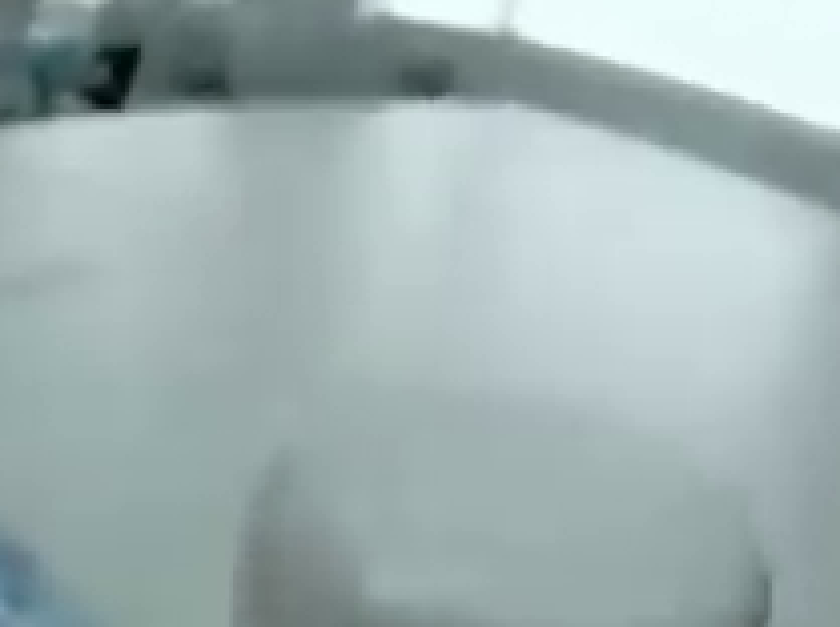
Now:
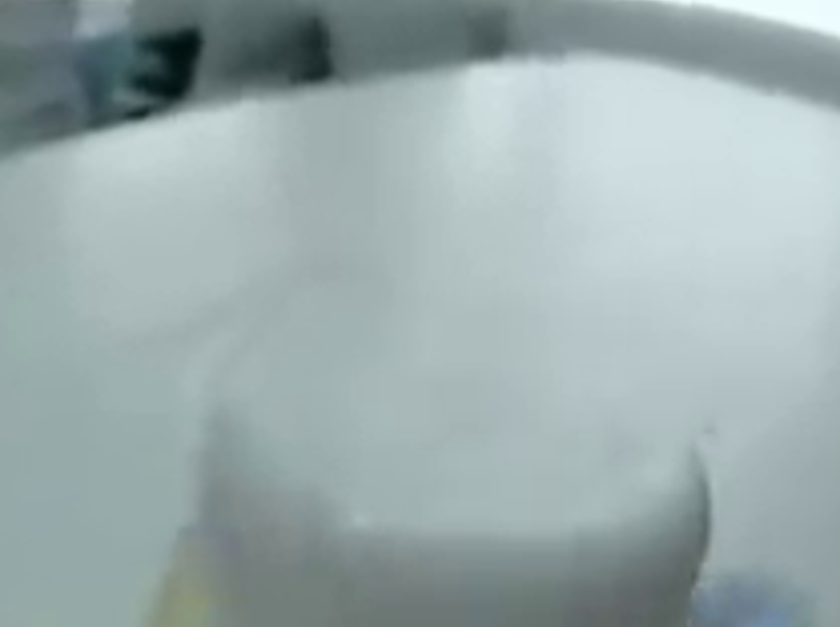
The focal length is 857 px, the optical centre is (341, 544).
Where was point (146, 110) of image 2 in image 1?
[85, 118]
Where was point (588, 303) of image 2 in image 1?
[244, 337]
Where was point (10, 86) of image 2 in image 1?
out of view
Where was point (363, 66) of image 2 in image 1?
[262, 93]
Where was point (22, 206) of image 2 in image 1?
out of view
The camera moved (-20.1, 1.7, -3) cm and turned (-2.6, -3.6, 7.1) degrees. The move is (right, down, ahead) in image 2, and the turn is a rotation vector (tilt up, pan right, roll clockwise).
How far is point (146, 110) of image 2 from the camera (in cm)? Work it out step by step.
Same point in image 1: (85, 118)
Lens distortion: too large to triangulate
Estimated depth: about 230.9 cm
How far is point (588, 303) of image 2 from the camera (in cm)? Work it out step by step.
Same point in image 1: (244, 337)
Lens distortion: too large to triangulate
Estimated depth: about 51.9 cm
